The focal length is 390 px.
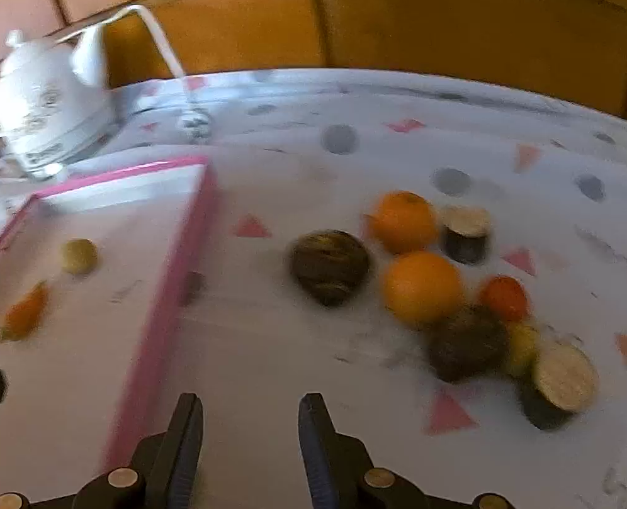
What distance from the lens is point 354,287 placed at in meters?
0.207

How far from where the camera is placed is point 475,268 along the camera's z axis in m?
0.230

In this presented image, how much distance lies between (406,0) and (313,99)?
16.4 centimetres

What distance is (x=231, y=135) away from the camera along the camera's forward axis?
0.343 metres

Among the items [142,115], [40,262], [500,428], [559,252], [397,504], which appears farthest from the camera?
[142,115]

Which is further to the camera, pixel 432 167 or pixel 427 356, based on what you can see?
pixel 432 167

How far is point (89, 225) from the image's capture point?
0.284 metres

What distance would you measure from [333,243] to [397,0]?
329 millimetres

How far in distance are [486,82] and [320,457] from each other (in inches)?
17.76

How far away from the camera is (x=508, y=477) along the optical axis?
13.6 centimetres

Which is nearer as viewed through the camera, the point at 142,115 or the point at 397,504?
the point at 397,504

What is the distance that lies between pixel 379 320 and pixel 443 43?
1.152 ft

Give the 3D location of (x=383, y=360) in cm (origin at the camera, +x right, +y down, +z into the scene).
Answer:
(3.6, 5.2, 18.6)

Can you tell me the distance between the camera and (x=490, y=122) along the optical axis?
0.354 metres

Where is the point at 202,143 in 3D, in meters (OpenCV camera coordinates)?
(-0.105, -0.112, 0.360)

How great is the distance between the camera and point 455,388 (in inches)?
6.76

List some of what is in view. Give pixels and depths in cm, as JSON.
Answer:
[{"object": "oranges", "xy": [422, 286], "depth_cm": 18.2}]

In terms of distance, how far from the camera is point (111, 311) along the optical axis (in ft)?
0.698
